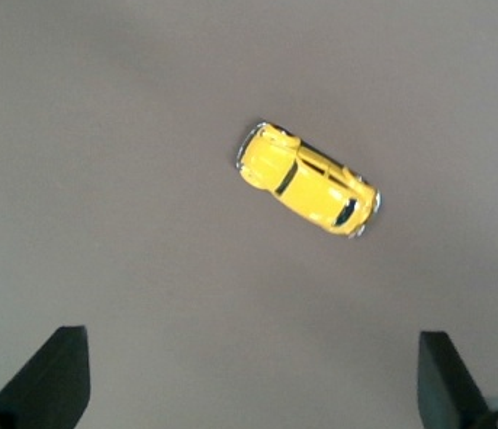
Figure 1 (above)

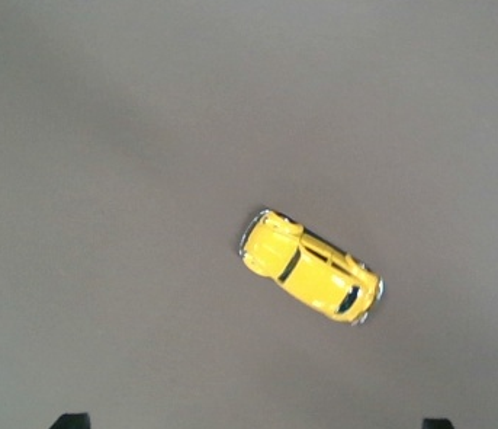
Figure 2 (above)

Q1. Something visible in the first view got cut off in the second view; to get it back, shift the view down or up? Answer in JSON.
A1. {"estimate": "down"}

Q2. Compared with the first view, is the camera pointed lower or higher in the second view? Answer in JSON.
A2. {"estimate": "higher"}

